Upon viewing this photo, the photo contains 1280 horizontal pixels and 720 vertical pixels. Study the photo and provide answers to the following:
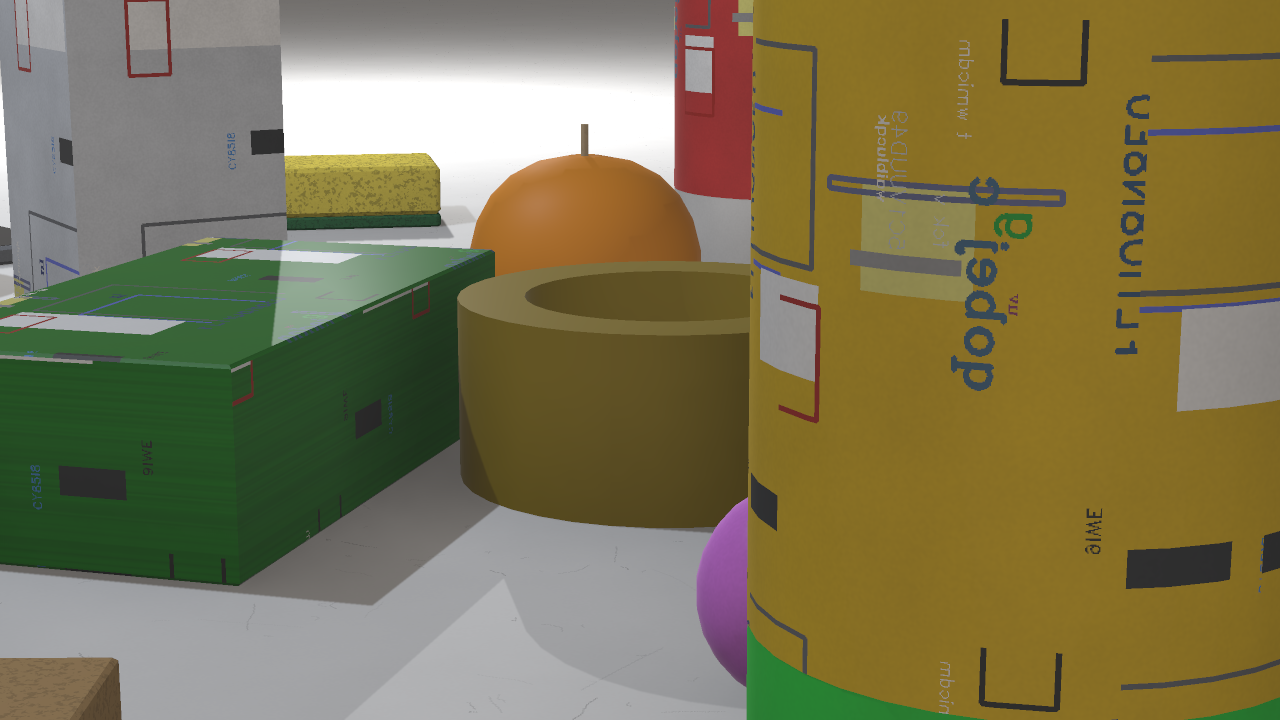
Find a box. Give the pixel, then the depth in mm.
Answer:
(222, 401), 463 mm

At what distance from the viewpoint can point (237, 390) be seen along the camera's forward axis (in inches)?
18.30

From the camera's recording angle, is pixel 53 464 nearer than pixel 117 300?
Yes

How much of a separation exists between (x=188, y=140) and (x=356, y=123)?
84.4 centimetres

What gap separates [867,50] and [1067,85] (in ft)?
0.089

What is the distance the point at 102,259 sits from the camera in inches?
26.68

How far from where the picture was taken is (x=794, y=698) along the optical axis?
307 mm

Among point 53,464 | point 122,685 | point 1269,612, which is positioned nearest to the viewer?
point 1269,612

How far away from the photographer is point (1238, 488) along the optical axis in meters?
0.282

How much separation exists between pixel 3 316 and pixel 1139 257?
0.330 metres

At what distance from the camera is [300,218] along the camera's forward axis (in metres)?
1.005

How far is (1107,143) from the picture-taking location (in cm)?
26.8

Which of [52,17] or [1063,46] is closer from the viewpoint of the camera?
[1063,46]

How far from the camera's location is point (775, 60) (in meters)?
0.296

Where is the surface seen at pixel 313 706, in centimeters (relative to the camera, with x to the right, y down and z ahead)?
(-6.2, 6.6, 40.1)

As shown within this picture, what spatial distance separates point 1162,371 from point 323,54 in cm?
206.9

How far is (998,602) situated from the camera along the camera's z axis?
0.283m

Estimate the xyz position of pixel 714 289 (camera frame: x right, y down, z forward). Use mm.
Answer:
(21, -20, 597)
